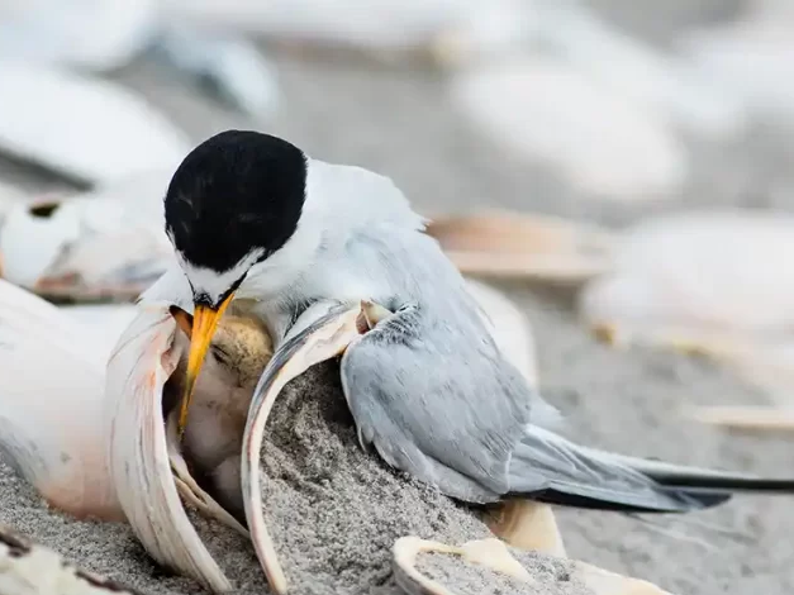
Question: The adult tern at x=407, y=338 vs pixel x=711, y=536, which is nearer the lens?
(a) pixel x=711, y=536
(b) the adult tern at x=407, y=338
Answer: b

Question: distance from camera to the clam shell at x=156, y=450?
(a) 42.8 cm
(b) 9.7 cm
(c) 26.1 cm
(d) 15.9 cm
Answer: a

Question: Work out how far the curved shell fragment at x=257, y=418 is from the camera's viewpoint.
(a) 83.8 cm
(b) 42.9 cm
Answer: b

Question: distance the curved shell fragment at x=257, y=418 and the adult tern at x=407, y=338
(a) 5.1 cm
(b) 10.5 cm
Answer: a

